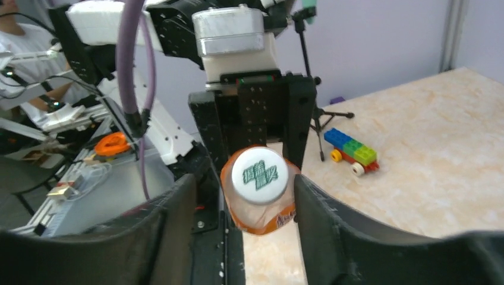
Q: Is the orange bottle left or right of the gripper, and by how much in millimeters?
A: 7 to the right
